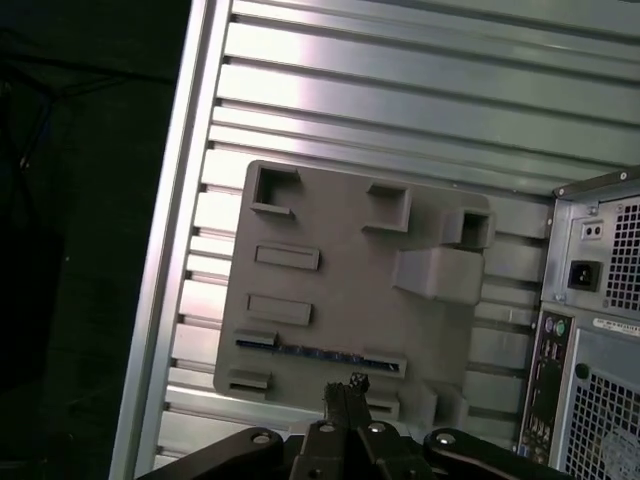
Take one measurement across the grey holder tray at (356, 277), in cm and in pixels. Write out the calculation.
True size ≈ 21.7 cm
Opposite edges: (230, 276), (473, 314)
Size in pixels = √((473 − 230)² + (314 − 276)²) = 246 px
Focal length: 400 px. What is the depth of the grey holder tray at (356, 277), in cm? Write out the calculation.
Distance = focal length × true size / size in pixels = 400 × 21.7 / 246 = 35.3 cm
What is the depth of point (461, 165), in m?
0.357
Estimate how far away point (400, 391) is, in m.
0.345
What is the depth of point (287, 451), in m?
0.110
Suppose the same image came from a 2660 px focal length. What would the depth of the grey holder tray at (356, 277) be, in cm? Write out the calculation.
Distance = focal length × true size / size in pixels = 2660 × 21.7 / 246 = 234.6 cm
